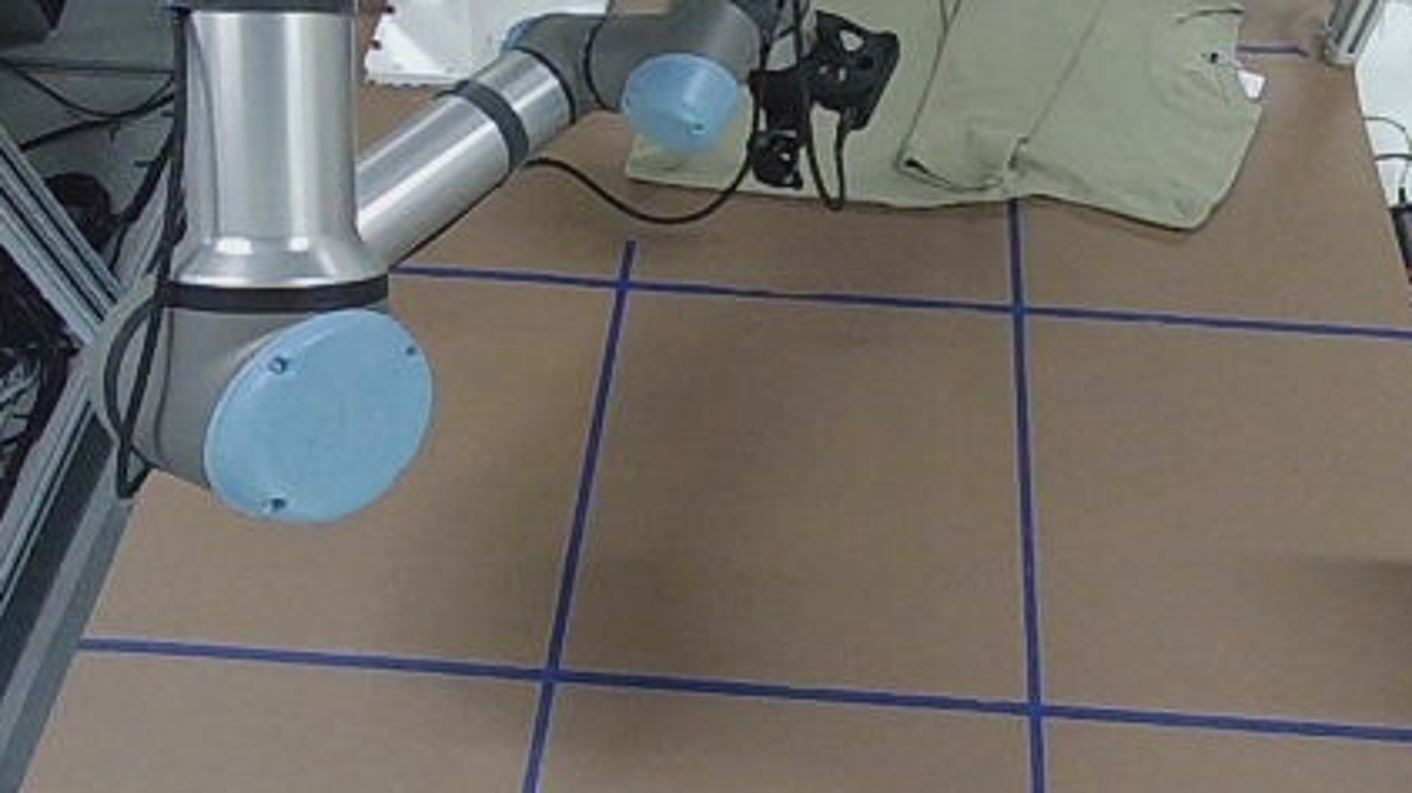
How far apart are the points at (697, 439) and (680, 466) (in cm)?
3.3
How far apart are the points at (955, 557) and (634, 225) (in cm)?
48.7
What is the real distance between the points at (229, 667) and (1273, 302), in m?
1.023
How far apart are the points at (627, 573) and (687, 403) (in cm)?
17.9
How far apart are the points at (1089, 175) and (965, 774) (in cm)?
64.5
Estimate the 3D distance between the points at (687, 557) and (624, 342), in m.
0.239
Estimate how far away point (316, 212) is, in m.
0.634
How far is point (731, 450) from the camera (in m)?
1.142
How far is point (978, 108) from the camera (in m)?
1.378
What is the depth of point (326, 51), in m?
0.625
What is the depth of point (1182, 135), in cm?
137.0
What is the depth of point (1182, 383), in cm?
118.7
